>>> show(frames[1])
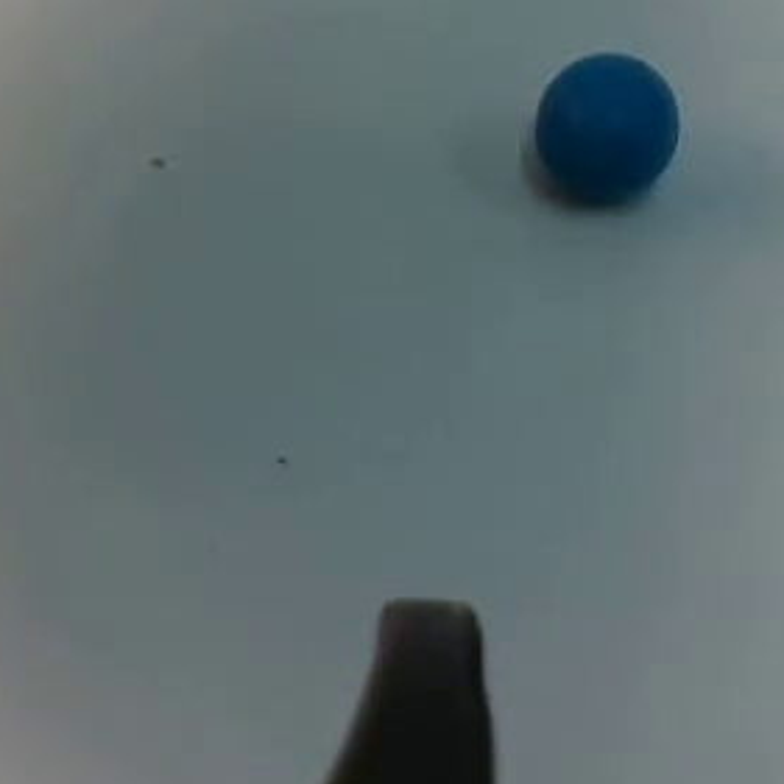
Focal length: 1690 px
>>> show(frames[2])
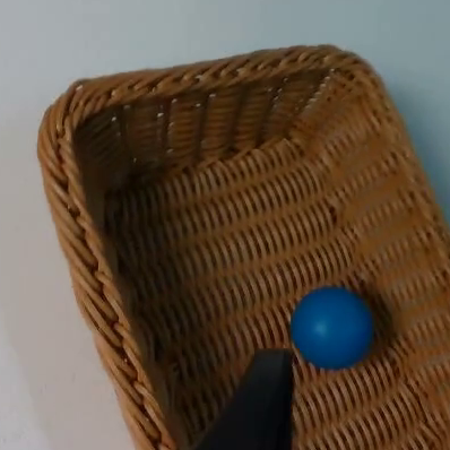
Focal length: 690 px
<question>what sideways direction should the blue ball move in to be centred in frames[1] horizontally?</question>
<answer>left</answer>
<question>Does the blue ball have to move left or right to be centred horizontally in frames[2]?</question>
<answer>left</answer>
